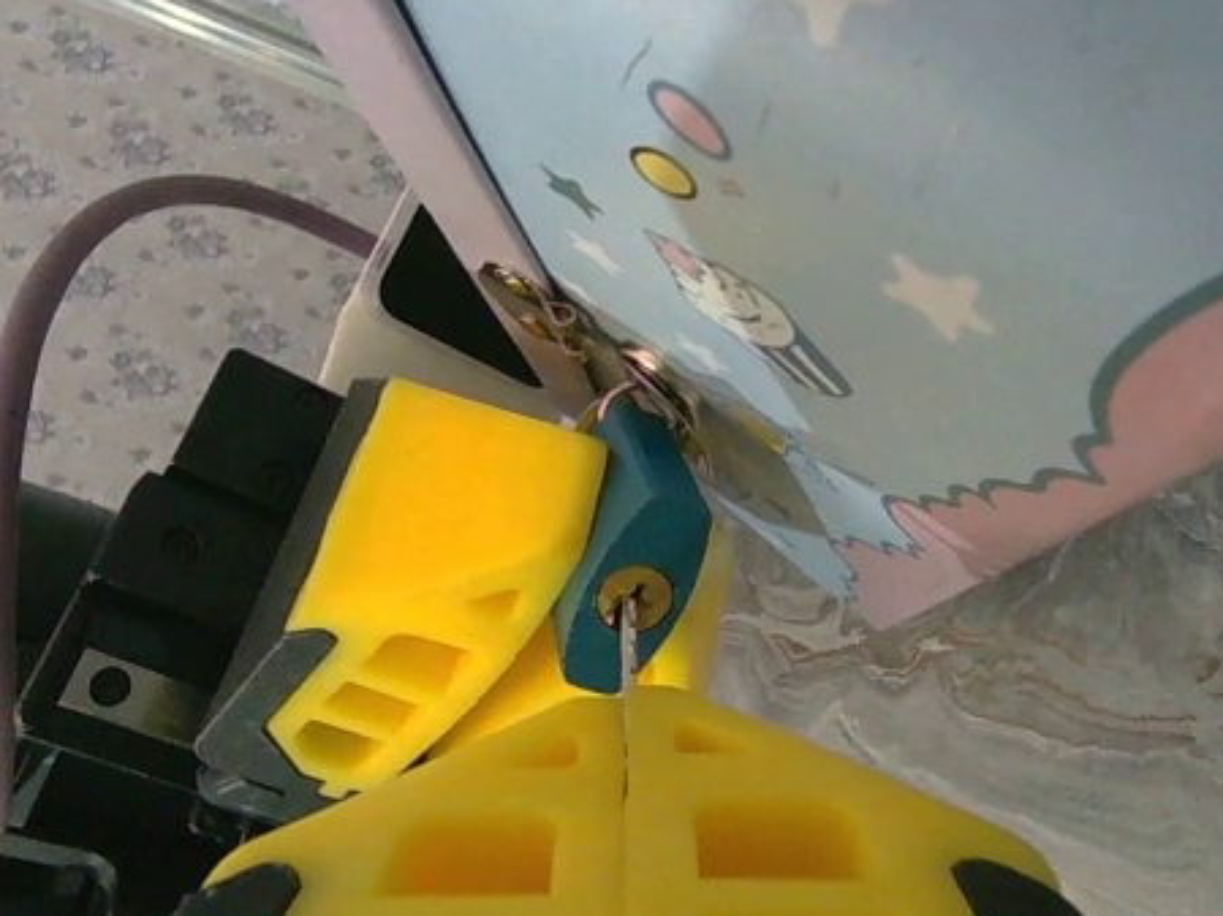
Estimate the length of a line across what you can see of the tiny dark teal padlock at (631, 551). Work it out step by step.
Actual span ≈ 1.3 cm
Endpoints: (589, 542), (701, 566)
Apparent span = √((701 − 589)² + (566 − 542)²) = 115 px
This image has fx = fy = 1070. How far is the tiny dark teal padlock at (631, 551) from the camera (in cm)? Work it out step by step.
Depth = focal length × actual span ÷ apparent span = 1070 × 1.3 ÷ 115 = 12.1 cm
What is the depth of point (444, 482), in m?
0.12
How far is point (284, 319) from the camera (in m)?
0.83
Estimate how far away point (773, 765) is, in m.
0.08
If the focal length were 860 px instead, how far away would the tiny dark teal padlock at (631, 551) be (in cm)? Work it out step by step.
Depth = focal length × actual span ÷ apparent span = 860 × 1.3 ÷ 115 = 9.7 cm
